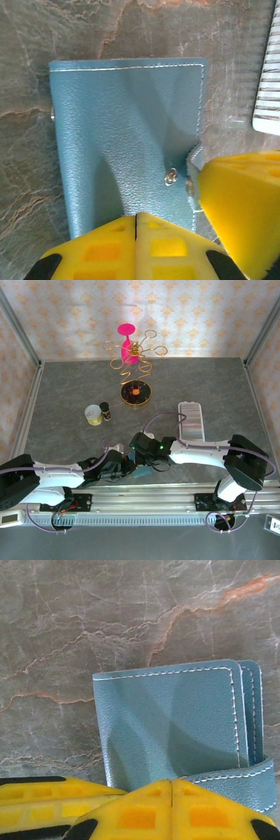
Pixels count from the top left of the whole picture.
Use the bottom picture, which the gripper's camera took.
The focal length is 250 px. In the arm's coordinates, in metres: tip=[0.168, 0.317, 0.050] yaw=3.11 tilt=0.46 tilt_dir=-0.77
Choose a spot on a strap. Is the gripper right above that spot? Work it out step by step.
Strap: pixel (234, 780)
Spot straight below the gripper: (186, 773)
Error right in the image ≈ 0.021 m
Error up in the image ≈ 0.003 m
Image right, in the arm's axes = (cos(yaw), sin(yaw)) = (cos(3.11), sin(3.11)) = (-1.000, 0.032)
Image up, in the arm's axes = (-sin(yaw), cos(yaw)) = (-0.032, -1.000)
Move = error right × image right + error up × image up = 0.021 × (-1.000, 0.032) + 0.003 × (-0.032, -1.000) = (-0.021, -0.002) m
New position = tip + move = (0.168, 0.317) + (-0.021, -0.002) = (0.147, 0.315) m
Length of the move = √((-0.021)² + (-0.002)²) = 0.021 m
Lined up (within 0.02 m)? 0.021 ≥ 0.02, so no
